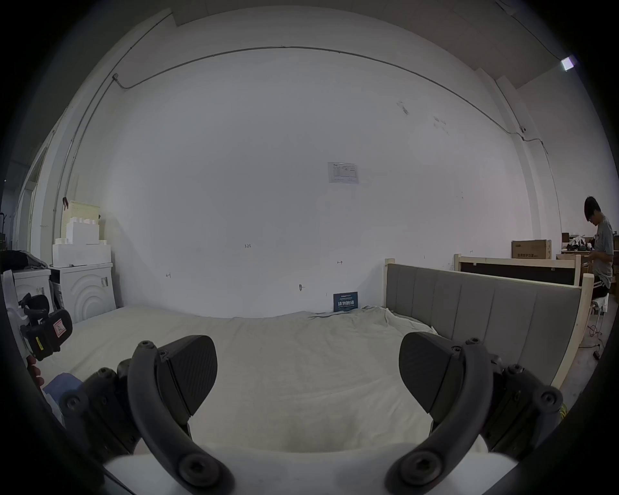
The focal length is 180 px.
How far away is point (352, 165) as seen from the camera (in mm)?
1236

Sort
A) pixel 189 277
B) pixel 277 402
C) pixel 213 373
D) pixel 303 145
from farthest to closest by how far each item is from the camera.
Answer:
pixel 303 145, pixel 189 277, pixel 277 402, pixel 213 373

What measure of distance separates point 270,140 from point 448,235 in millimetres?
1683

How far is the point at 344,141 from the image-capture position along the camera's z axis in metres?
1.230

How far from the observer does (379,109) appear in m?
1.278

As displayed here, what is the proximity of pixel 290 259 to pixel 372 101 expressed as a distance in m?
1.604

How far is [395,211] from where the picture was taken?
1274 mm

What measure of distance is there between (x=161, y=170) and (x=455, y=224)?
2.581 meters

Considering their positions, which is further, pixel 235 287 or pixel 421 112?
pixel 421 112

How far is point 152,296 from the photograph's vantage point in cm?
104.5

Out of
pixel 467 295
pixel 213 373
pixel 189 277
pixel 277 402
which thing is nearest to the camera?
pixel 213 373

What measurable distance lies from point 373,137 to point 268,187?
3.094 ft

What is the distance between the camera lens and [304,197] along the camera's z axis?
1193mm

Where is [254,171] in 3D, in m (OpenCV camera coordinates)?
(-0.375, -0.522, 1.152)

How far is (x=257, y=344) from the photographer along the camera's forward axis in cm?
72.8

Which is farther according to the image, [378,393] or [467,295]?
[467,295]

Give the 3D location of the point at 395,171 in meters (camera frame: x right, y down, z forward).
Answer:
(0.684, -0.613, 1.279)

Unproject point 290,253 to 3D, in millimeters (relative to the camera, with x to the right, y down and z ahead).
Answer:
(-125, 37, 1180)

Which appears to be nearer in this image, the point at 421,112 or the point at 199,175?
the point at 199,175

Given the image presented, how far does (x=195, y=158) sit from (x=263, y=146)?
0.532 metres

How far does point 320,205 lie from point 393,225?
0.572 m

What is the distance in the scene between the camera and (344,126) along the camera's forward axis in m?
1.232

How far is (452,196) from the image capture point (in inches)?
53.31
